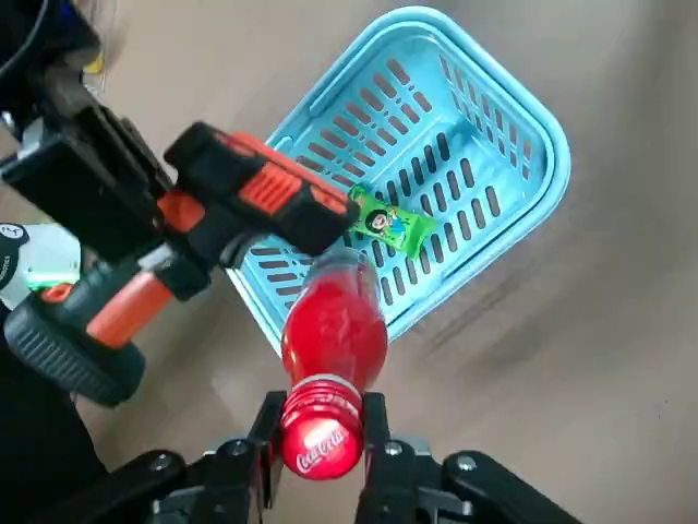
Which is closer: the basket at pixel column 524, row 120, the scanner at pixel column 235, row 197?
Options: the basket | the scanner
the scanner
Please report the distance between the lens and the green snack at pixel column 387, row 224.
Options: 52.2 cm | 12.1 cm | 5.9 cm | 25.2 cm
52.2 cm
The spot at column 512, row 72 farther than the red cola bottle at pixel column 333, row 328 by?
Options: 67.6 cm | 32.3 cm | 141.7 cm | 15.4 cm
32.3 cm
